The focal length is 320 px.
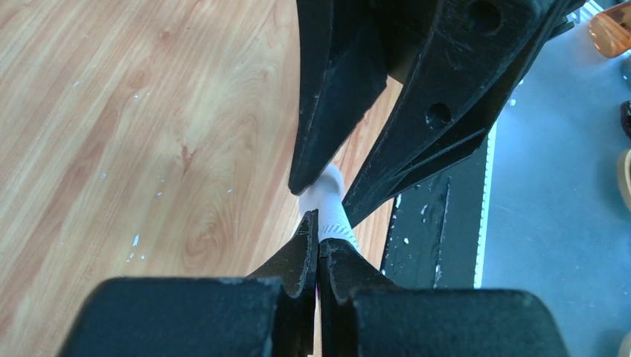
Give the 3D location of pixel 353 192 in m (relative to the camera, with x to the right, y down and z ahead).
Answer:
(0.014, 0.005, 0.135)

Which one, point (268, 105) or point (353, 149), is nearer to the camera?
point (268, 105)

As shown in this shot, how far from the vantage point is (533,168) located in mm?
445

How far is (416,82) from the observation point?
0.10 m

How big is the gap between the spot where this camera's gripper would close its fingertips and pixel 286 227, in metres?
0.14

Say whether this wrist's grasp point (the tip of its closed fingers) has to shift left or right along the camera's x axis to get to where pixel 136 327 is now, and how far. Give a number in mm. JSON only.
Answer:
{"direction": "left", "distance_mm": 16}

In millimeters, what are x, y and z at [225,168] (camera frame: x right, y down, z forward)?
(-83, -11, 276)

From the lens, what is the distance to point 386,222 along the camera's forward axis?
33.1 centimetres

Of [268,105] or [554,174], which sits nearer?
[268,105]

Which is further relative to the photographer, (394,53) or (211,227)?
(211,227)

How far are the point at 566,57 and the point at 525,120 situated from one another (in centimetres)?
20.3

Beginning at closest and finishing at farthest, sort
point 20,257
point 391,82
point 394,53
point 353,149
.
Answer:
point 394,53 → point 20,257 → point 353,149 → point 391,82

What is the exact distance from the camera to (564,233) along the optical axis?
44.1 centimetres

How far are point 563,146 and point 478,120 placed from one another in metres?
0.48

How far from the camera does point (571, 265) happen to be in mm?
433

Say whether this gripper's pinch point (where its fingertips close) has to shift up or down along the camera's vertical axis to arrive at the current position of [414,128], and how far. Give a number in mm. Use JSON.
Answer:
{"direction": "up", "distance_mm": 35}

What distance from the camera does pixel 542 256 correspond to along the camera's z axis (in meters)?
0.41

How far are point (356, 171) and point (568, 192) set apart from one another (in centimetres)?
35.6

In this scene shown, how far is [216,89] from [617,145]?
26.17 inches

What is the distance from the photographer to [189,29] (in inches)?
11.37

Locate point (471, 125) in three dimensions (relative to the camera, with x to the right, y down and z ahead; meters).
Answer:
(0.061, -0.023, 0.130)

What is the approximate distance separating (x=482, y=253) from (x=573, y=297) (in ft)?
0.56

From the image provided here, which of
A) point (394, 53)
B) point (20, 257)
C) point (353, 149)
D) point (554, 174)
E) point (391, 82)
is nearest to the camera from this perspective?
point (394, 53)

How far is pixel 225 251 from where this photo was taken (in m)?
0.26

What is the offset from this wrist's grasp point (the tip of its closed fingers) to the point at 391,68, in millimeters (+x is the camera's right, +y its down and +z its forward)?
(36, -73, 8)

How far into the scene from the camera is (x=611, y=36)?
612mm

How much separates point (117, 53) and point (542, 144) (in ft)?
1.75
